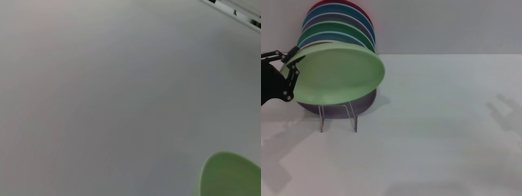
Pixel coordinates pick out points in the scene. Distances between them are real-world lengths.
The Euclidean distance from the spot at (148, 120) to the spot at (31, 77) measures 201 mm.
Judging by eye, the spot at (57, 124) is 355 mm from the camera.
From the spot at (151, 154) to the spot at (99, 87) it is 141 mm.
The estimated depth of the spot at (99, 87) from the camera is 417 mm.
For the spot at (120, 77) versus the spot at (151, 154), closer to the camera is the spot at (151, 154).
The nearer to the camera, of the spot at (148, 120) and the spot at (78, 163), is the spot at (78, 163).
